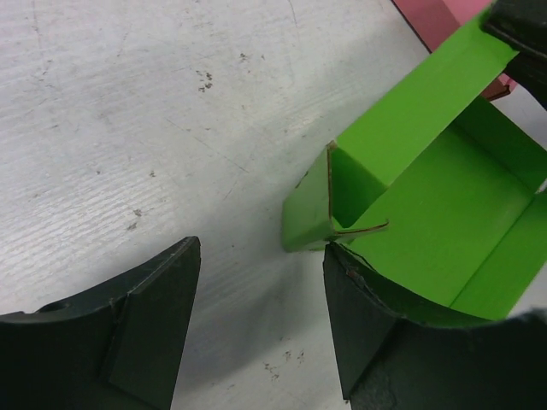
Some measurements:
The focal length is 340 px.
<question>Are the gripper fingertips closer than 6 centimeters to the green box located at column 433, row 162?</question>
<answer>no</answer>
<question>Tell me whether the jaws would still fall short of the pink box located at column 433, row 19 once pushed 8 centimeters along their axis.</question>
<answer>yes</answer>
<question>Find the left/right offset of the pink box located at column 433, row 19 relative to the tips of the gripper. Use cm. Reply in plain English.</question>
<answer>It's 10.8 centimeters to the right.</answer>
